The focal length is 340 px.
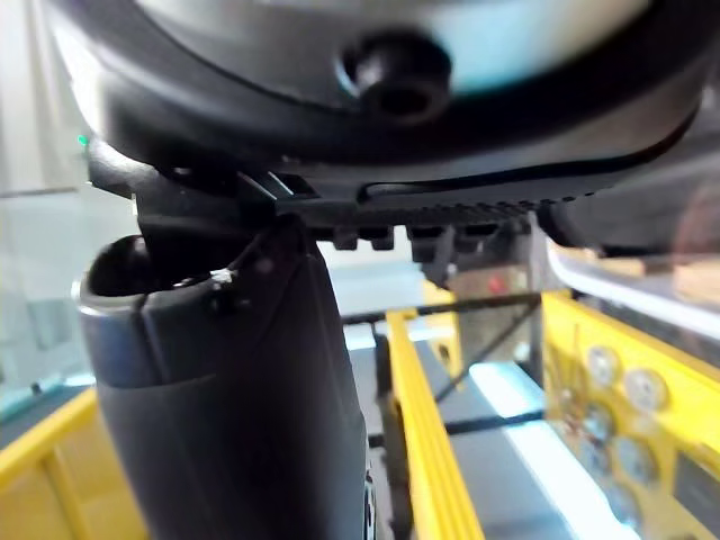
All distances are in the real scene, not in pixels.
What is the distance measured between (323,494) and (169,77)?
7.7cm

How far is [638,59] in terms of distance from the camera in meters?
0.05

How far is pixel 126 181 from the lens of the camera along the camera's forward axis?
64 mm

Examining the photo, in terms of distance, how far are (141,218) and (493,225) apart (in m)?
0.08

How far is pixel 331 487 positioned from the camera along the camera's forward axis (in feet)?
0.23

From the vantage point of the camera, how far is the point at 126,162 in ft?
0.21

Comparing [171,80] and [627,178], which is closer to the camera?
[171,80]

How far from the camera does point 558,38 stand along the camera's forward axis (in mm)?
46

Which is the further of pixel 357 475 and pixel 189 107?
pixel 357 475

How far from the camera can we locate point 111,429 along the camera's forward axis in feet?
0.16

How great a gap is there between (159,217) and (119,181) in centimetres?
1.1

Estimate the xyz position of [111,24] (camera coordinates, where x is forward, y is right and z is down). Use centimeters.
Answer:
(4.4, -3.4, -3.4)

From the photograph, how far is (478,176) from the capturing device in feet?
0.21

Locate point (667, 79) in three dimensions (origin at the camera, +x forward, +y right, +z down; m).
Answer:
(0.049, 0.044, -0.029)

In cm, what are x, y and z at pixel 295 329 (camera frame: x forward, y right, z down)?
(6.0, -1.3, 0.9)

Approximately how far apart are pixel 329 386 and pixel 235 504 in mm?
24

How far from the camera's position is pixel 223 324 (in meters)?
0.05

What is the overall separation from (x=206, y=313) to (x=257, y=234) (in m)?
0.02

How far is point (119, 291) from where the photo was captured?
59mm
